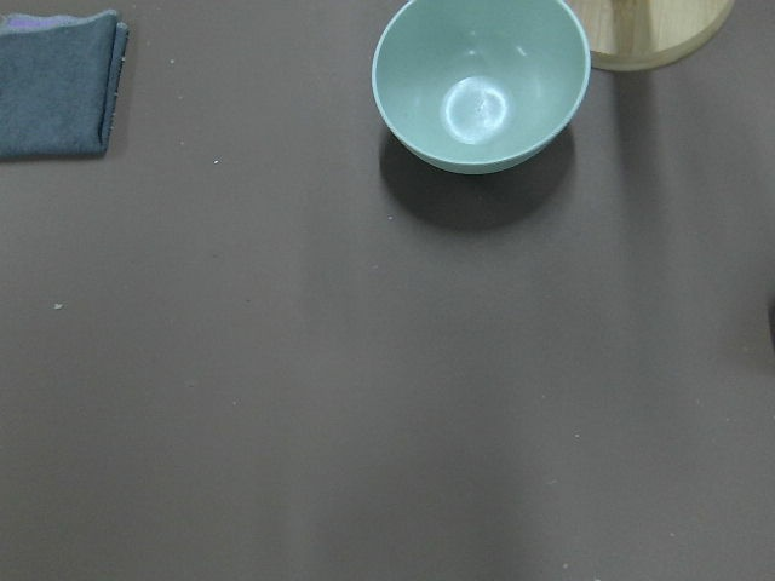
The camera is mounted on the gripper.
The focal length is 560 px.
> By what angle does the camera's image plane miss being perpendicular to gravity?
16 deg.
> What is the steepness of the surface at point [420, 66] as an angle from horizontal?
51 deg.
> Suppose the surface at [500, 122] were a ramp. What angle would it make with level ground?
3 deg.
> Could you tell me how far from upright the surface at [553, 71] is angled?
32 deg.
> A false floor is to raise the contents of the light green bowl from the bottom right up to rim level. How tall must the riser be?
1.9 inches.
